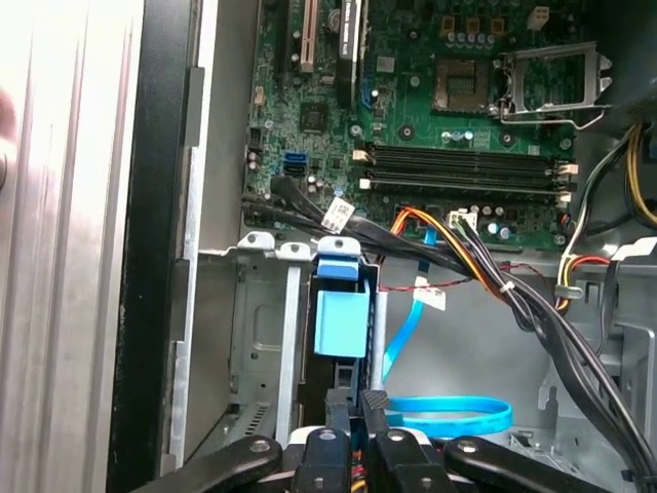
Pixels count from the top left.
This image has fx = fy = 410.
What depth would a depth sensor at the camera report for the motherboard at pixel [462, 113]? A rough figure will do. 305 mm.
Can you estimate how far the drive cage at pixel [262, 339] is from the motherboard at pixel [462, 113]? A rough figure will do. 232 mm.
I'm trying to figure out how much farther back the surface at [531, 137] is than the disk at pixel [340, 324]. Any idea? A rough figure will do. 137 mm.
